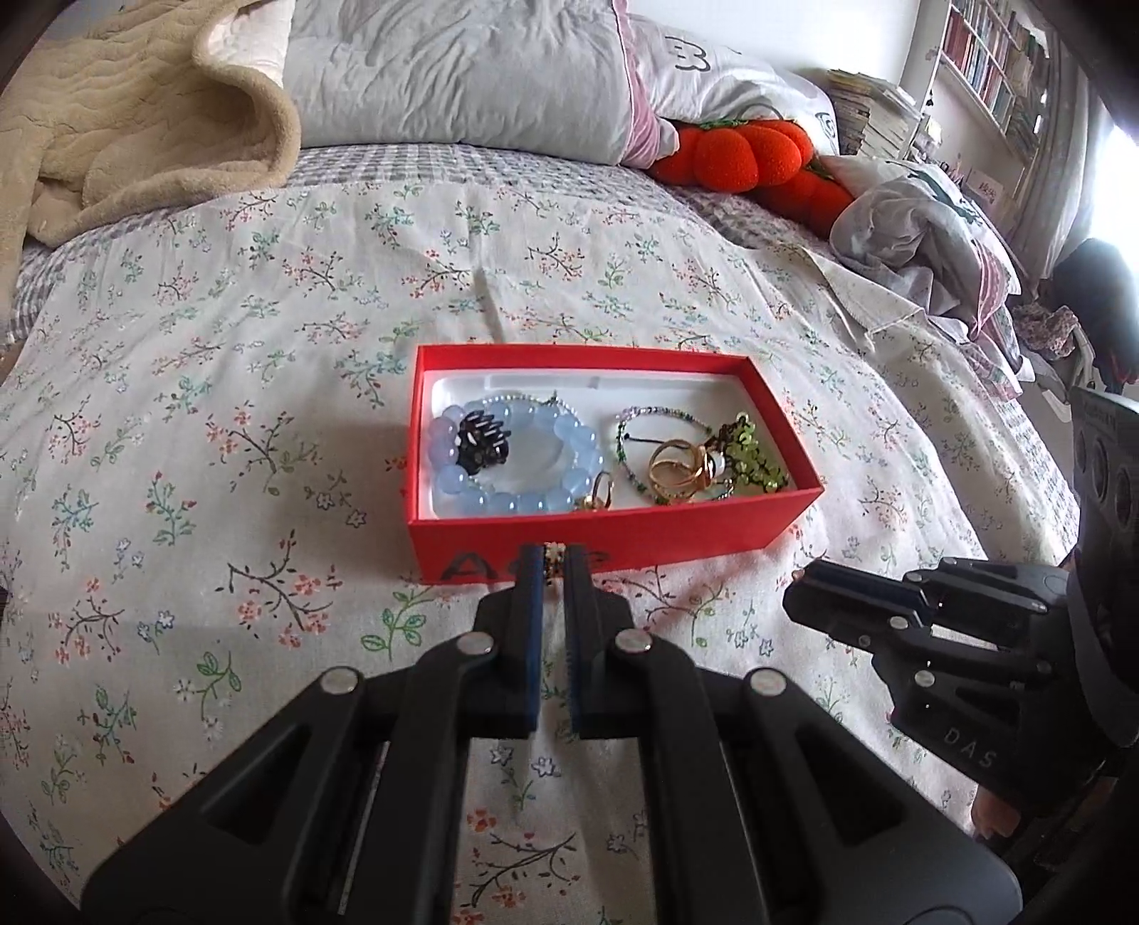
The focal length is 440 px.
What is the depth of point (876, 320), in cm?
42.8
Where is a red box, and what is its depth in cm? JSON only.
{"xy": [631, 538], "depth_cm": 16.7}
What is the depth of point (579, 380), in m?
0.211
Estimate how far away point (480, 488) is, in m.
0.167
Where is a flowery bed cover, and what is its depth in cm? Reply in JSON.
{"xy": [203, 403], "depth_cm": 20.2}
